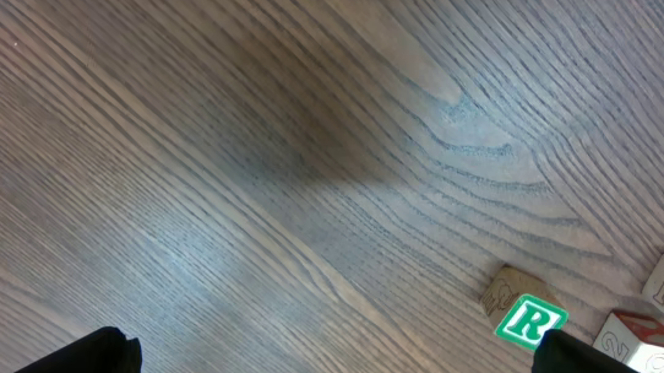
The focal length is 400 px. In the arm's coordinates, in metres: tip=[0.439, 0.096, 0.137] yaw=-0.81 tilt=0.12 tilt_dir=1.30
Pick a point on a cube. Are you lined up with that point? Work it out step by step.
Cube: at (635, 339)
Where the gripper would land: (337, 183)
Gap right in the picture ≈ 0.172 m
Gap up in the picture ≈ -0.078 m
Picture right, in the arm's axes = (cos(yaw), sin(yaw)) = (cos(-0.81), sin(-0.81)) = (0.689, -0.724)
Picture up, in the arm's axes = (-sin(yaw), cos(yaw)) = (0.724, 0.689)
Move = gap right × picture right + gap up × picture up = 0.172 × (0.689, -0.724) + (-0.078) × (0.724, 0.689) = (0.062, -0.178) m
New position = tip + move = (0.439, 0.096) + (0.062, -0.178) = (0.501, -0.082) m
Length of the move = √(0.062² + (-0.178)²) = 0.188 m
Lined up (within 0.02 m)? 0.188 ≥ 0.02, so no
